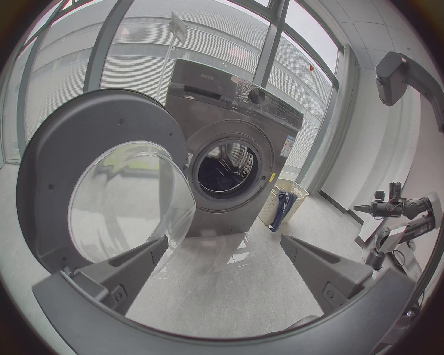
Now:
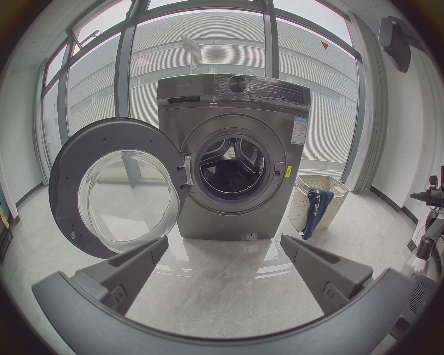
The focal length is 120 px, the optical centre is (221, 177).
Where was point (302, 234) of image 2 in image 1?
[271, 227]
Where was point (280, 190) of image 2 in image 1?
[262, 191]
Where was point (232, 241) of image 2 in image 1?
[212, 236]
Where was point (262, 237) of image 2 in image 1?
[238, 231]
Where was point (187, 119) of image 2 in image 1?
[201, 115]
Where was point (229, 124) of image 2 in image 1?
[238, 130]
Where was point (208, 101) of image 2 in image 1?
[227, 103]
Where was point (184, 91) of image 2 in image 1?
[206, 84]
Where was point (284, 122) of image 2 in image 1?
[279, 138]
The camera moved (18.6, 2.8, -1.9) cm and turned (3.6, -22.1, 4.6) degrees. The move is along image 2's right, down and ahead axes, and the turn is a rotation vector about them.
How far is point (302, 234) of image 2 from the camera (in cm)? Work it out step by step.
Same point in image 1: (271, 227)
Lens distortion: too large to triangulate
Depth ≈ 62.3 cm
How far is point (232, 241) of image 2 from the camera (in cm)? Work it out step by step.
Same point in image 1: (212, 236)
Lens distortion: too large to triangulate
Depth ≈ 69.7 cm
